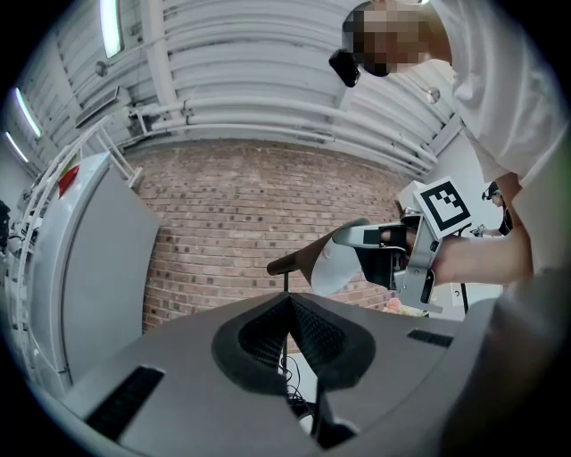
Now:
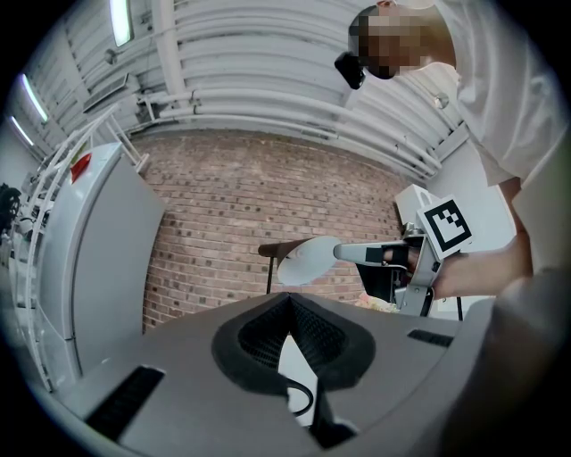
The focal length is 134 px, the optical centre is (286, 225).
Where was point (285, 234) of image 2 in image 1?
[290, 243]
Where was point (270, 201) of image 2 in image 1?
[272, 209]
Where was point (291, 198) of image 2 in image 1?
[293, 205]
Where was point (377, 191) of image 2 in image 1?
[379, 191]
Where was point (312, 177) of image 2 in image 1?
[313, 181]
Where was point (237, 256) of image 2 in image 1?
[241, 271]
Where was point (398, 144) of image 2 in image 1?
[394, 142]
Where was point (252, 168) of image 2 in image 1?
[250, 176]
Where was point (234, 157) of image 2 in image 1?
[230, 166]
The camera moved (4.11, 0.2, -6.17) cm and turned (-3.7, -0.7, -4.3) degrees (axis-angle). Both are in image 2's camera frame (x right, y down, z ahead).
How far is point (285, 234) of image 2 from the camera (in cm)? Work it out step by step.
Same point in image 1: (290, 243)
Lens distortion: small
Without the rotation = (290, 243) rotated by (3.7, 0.7, 4.3) degrees = (291, 235)
Parallax in x = 291 - 285 = 6 px, too small to triangulate
Depth ≈ 93.1 cm
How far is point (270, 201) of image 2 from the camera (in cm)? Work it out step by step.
Same point in image 1: (272, 209)
Lens distortion: small
Without the rotation = (272, 209) rotated by (3.7, 0.7, 4.3) degrees = (275, 199)
Parallax in x = 275 - 270 = 5 px, too small to triangulate
Depth ≈ 100.5 cm
